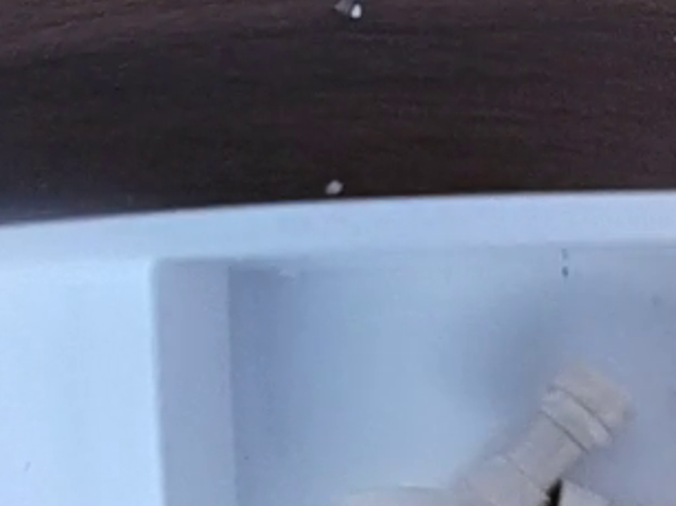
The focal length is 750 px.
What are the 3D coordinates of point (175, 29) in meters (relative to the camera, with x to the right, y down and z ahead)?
(-0.031, -0.043, 0.137)

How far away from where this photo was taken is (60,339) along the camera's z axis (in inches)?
5.11

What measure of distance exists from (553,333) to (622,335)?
0.038 ft

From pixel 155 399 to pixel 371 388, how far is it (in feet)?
0.13

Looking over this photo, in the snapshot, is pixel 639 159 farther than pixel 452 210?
Yes

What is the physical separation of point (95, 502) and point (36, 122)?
0.07m

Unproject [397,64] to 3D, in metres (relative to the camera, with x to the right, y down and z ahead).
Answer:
(0.010, -0.033, 0.130)

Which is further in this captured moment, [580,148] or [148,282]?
[580,148]

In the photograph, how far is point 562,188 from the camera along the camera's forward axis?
12.3 centimetres

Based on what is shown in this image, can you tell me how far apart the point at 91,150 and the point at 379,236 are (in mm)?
75

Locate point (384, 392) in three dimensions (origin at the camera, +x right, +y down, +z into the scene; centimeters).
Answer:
(0.8, 2.3, 12.1)

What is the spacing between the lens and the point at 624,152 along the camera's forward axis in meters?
0.12

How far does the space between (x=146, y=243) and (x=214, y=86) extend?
54 mm

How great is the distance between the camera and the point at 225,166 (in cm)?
13.2

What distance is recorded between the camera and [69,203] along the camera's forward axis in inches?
5.37

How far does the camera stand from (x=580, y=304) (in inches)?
4.66

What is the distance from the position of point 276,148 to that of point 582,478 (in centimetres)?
7.7

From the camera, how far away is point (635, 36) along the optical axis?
0.12 m

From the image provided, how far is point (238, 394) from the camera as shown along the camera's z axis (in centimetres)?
12.5

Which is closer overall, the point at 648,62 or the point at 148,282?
the point at 148,282

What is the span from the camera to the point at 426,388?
0.12 m
